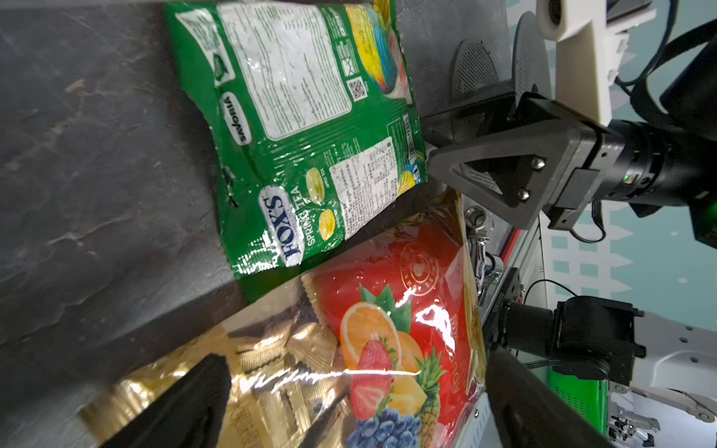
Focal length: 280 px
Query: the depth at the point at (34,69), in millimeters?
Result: 89mm
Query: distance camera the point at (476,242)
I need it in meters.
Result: 0.340m
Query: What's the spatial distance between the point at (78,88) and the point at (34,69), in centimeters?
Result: 1.1cm
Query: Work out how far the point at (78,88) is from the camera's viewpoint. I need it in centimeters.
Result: 9.7cm
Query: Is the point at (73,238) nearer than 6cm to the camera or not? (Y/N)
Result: N
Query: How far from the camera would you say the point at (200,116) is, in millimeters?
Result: 127mm
